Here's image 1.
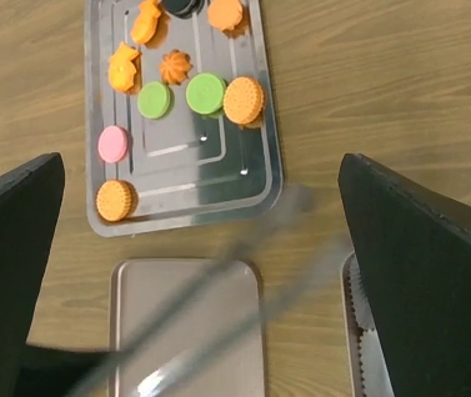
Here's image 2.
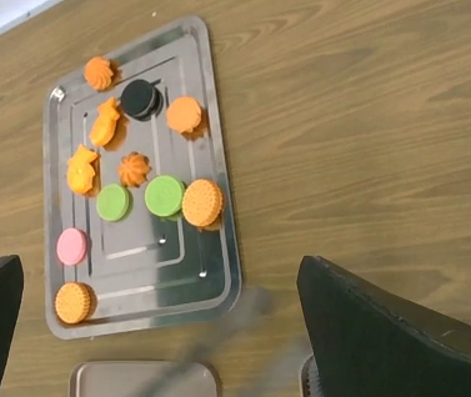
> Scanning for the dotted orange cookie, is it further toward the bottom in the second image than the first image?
Yes.
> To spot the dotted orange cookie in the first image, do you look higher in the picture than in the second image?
Yes.
